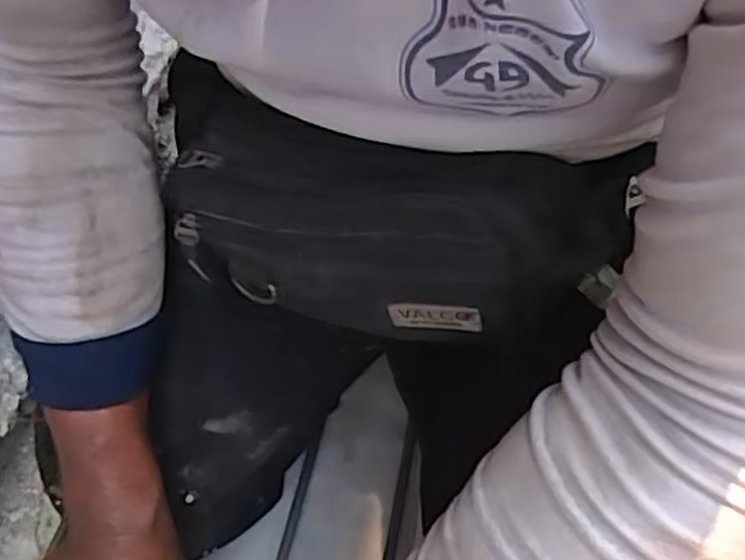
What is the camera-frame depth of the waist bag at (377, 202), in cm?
37.0
